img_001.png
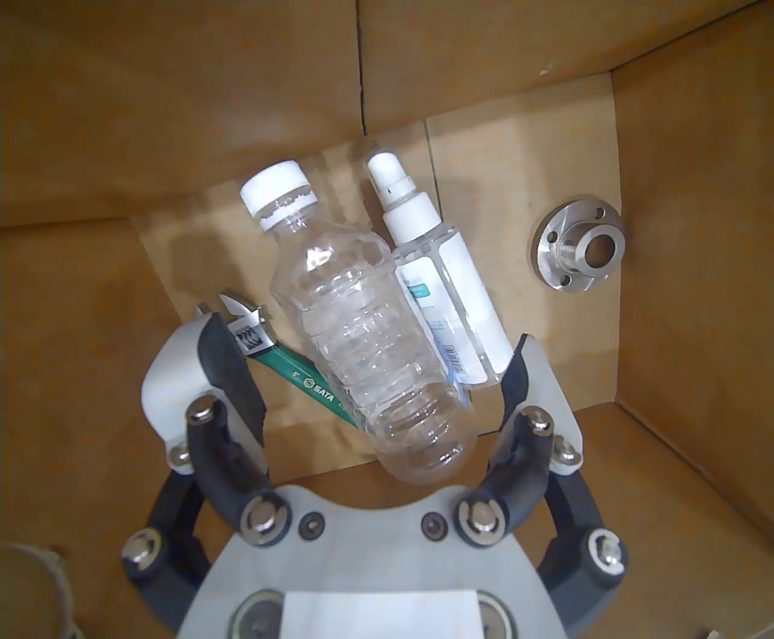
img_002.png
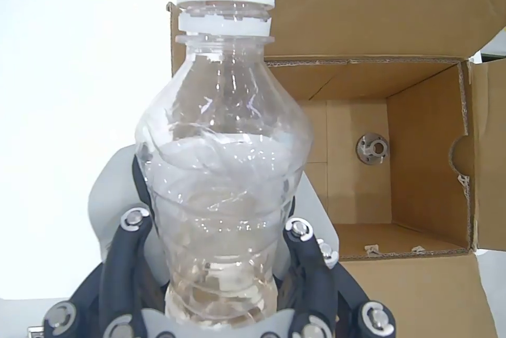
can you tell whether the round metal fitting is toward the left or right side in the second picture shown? Right.
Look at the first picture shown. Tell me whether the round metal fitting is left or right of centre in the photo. Right.
